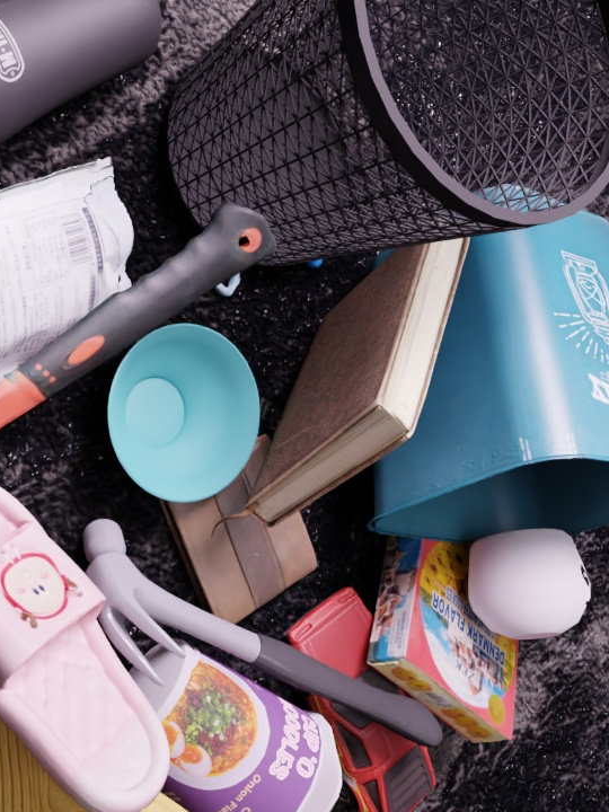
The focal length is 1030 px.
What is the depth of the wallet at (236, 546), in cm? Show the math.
Edges: (256, 438), (313, 570)
Physical size parallel to the image plane ≈ 10.7 cm
Apparent size = sqrt((313 - 256)^2 + (570 - 438)^2) = 144 px
Distance from the camera = focal length * physical size / apparent size = 1030 * 10.7 / 144 = 76.5 cm
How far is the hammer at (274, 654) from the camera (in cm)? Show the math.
Edges: (81, 534), (437, 744)
Physical size parallel to the image plane ≈ 28.6 cm
Apparent size = sqrt((437 - 81)^2 + (744 - 534)^2) = 413 px
Distance from the camera = focal length * physical size / apparent size = 1030 * 28.6 / 413 = 71.3 cm
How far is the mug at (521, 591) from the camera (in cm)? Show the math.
Edges: (467, 585), (591, 585)
Physical size parallel to the image plane ≈ 9.9 cm
Apparent size = 591 - 467 = 124 px
Distance from the camera = focal length * physical size / apparent size = 1030 * 9.9 / 124 = 82.2 cm
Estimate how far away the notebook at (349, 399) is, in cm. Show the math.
Edges: (409, 247), (276, 524)
Physical size parallel to the image plane ≈ 21.3 cm
Apparent size = sqrt((409 - 276)^2 + (524 - 247)^2) = 307 px
Distance from the camera = focal length * physical size / apparent size = 1030 * 21.3 / 307 = 71.5 cm
